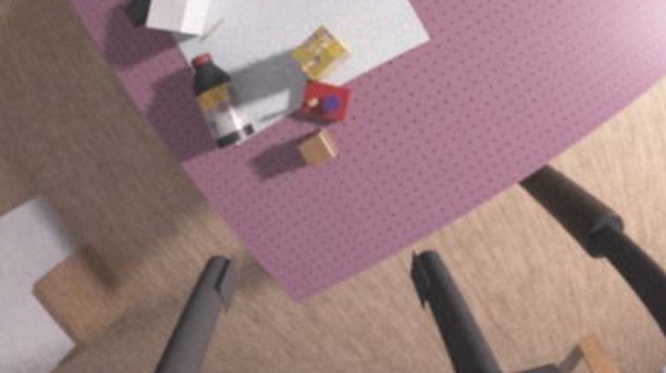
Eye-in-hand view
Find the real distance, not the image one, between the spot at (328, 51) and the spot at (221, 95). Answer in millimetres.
168 mm
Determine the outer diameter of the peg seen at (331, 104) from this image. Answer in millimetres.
22 mm
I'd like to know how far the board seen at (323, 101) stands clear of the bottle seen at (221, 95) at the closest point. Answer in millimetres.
70 mm
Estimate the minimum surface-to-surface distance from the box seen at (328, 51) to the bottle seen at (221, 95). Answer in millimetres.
106 mm
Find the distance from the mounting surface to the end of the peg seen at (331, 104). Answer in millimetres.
9 mm
